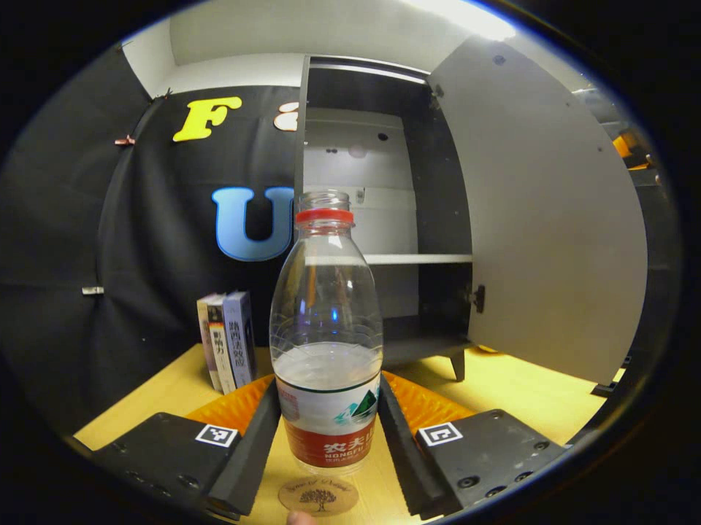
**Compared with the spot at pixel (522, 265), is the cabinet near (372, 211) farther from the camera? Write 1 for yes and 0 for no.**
1

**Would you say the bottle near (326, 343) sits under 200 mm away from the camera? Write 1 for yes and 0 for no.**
1

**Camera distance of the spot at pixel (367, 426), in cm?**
10.2 cm

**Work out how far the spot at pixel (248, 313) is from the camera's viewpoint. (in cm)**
50.1 cm

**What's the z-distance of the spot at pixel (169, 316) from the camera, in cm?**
64.3 cm

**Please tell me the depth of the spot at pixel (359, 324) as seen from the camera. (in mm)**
103 mm

